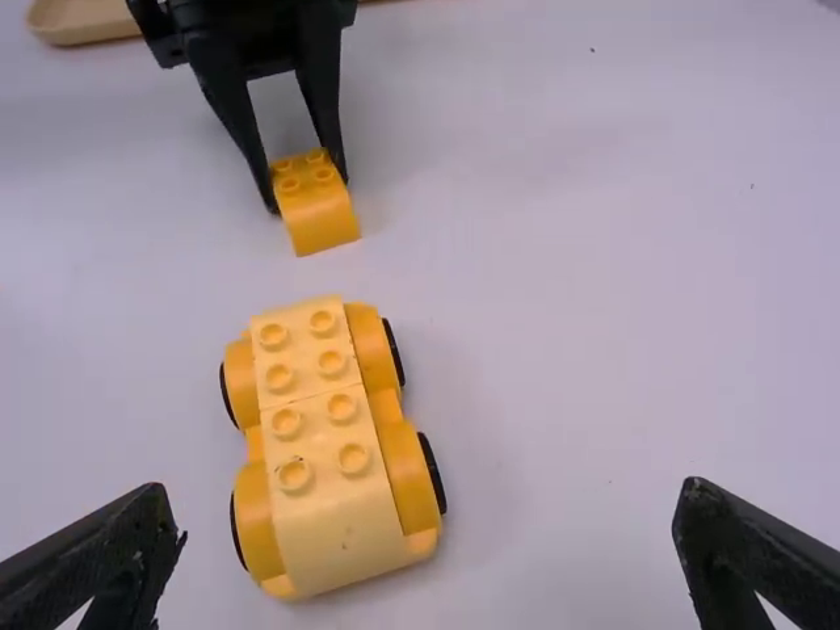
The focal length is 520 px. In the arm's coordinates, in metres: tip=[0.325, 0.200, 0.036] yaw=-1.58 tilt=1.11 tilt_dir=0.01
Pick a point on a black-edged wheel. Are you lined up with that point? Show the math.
Black-edged wheel: at (421, 436)
Where the gripper would land if it went straight down: (436, 590)
Gap right in the picture ≈ -0.003 m
Gap up in the picture ≈ 0.040 m
Picture right, in the arm's axes = (cos(yaw), sin(yaw)) = (cos(-1.58), sin(-1.58)) = (-0.009, -1.000)
Picture up, in the arm's axes = (-sin(yaw), cos(yaw)) = (1.000, -0.009)
Move = gap right × picture right + gap up × picture up = -0.003 × (-0.009, -1.000) + 0.040 × (1.000, -0.009) = (0.040, 0.003) m
Goal = tip + move = (0.325, 0.200) + (0.040, 0.003) = (0.365, 0.203) m
Length of the move = √(0.040² + 0.003²) = 0.040 m
Lined up (within 0.02 m)? 0.040 ≥ 0.02, so no
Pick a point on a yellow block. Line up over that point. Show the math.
Yellow block: at (310, 190)
Where the gripper would land if it went straight down: (436, 590)
Gap right in the picture ≈ -0.055 m
Gap up in the picture ≈ 0.164 m
Picture right, in the arm's axes = (cos(yaw), sin(yaw)) = (cos(-1.58), sin(-1.58)) = (-0.009, -1.000)
Picture up, in the arm's axes = (-sin(yaw), cos(yaw)) = (1.000, -0.009)
Move = gap right × picture right + gap up × picture up = -0.055 × (-0.009, -1.000) + 0.164 × (1.000, -0.009) = (0.164, 0.054) m
Goal = tip + move = (0.325, 0.200) + (0.164, 0.054) = (0.489, 0.254) m
Length of the move = √(0.164² + 0.054²) = 0.173 m
Lined up already (within 0.02 m)? 0.173 ≥ 0.02, so no
